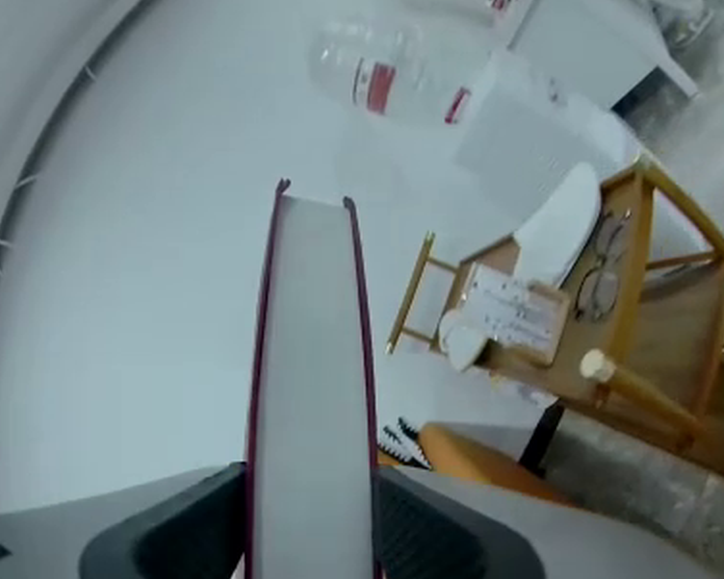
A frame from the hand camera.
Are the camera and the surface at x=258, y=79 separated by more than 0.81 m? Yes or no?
yes
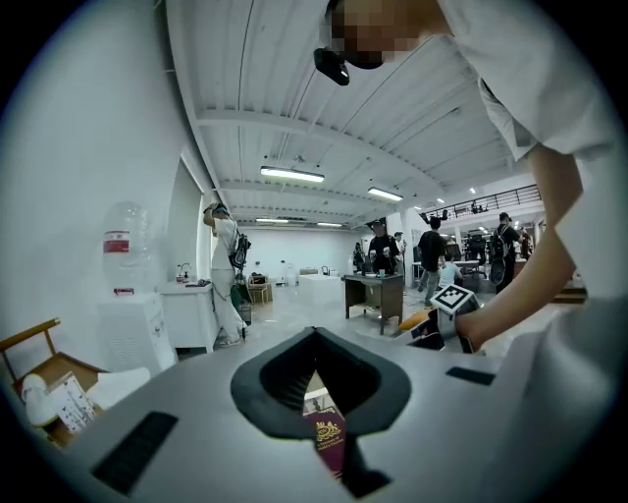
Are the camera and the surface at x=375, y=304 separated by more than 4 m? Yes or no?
no
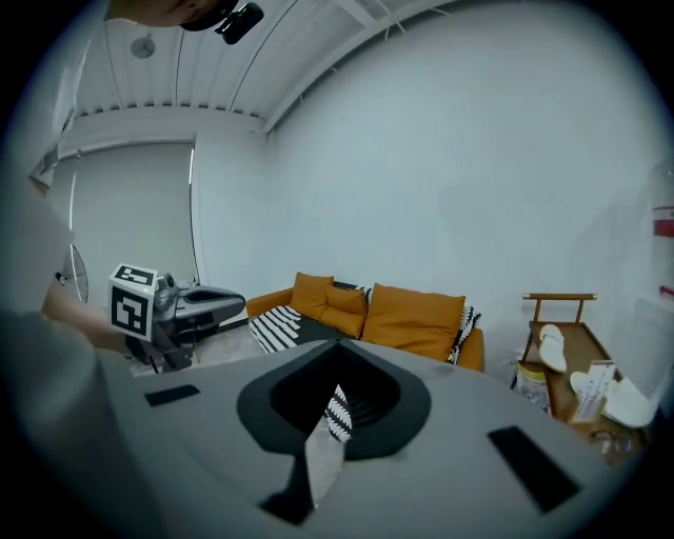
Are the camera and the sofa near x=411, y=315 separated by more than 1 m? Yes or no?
no
